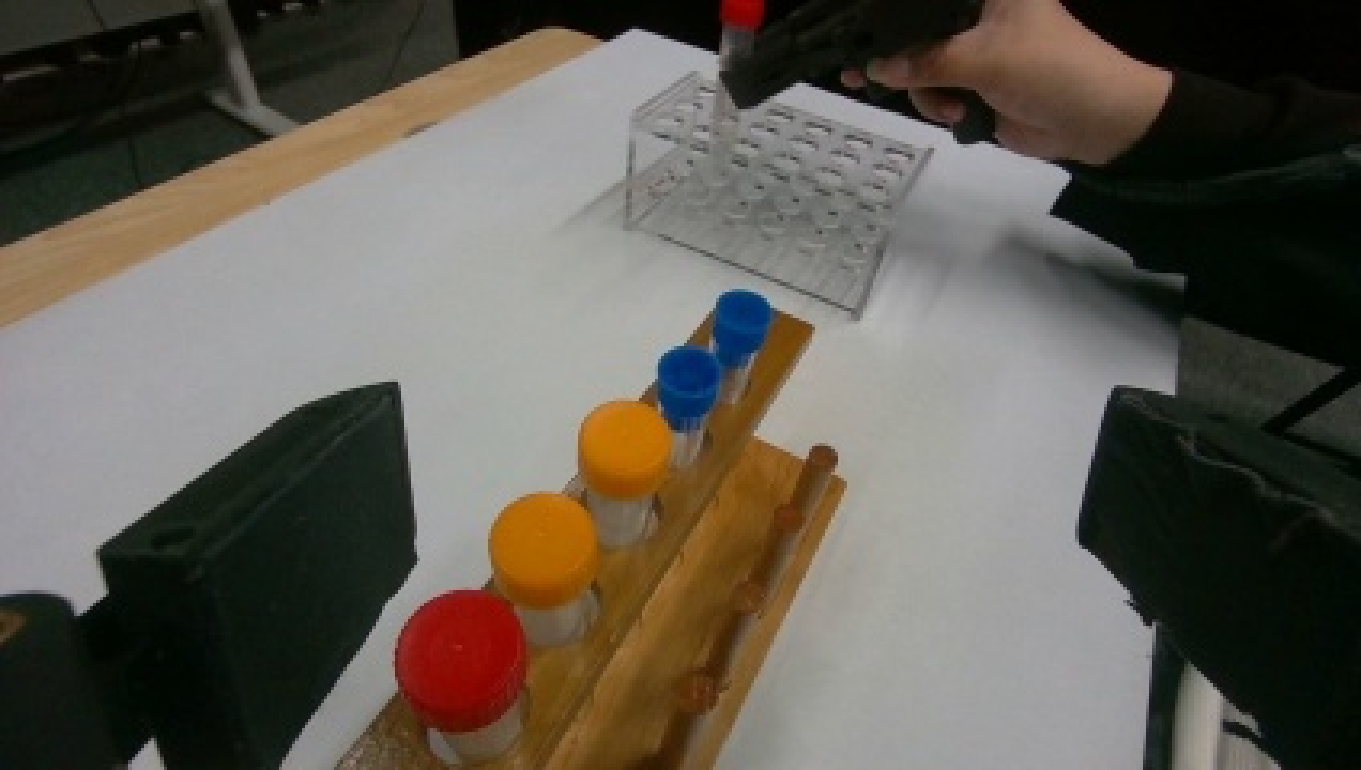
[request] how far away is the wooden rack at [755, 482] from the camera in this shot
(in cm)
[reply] Close to 28.7 cm.
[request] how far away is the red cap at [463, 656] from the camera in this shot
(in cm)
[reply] Close to 11.4 cm.
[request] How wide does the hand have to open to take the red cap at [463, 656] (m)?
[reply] Something like 0.021 m.
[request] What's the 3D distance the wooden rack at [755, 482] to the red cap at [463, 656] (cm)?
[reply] The distance is about 18.5 cm.
